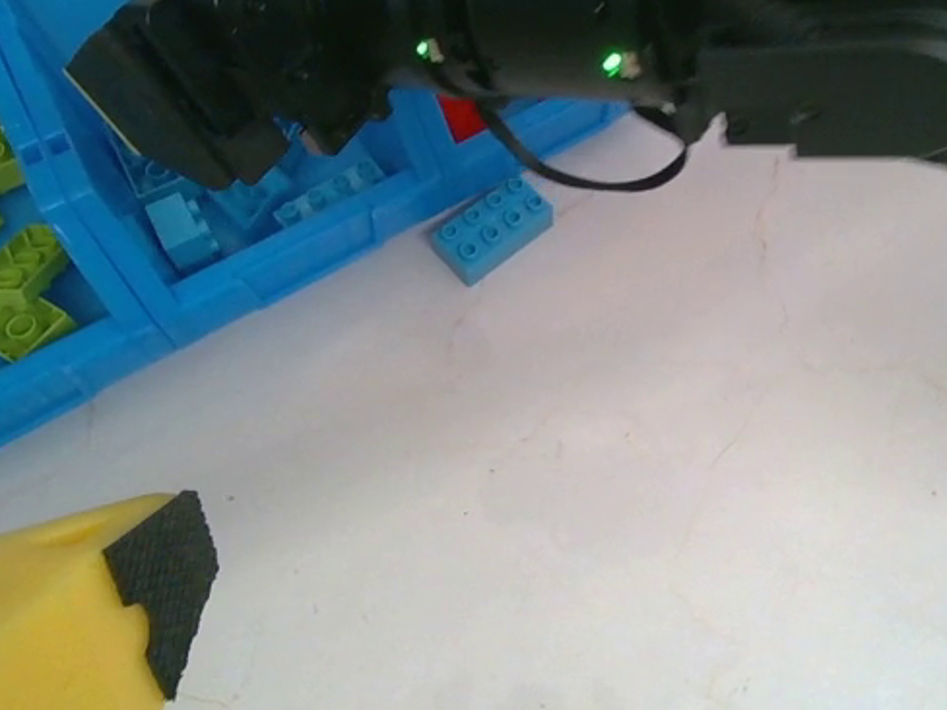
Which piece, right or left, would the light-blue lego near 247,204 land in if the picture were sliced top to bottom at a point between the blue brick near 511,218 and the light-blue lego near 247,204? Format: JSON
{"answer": "left"}

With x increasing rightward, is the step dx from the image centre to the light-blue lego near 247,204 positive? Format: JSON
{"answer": "no"}

